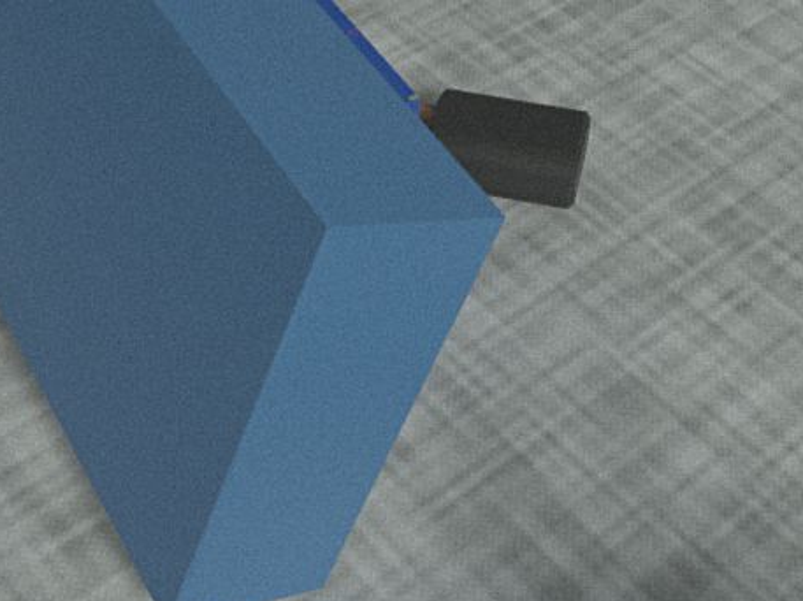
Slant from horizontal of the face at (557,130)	0 degrees
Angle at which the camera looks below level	49 degrees
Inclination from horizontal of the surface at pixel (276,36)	24 degrees
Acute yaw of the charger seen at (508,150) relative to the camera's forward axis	75 degrees
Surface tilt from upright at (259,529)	0 degrees
